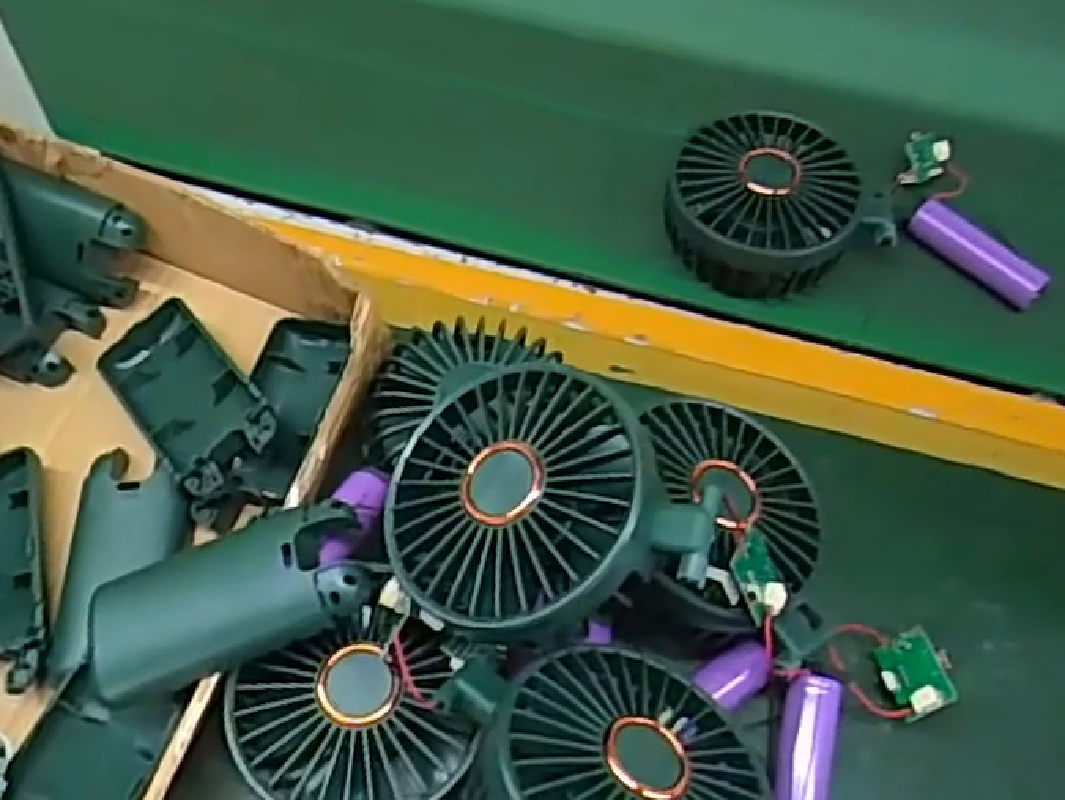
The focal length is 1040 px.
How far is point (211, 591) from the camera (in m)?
0.329
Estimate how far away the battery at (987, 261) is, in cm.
48.5
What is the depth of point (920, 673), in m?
0.372
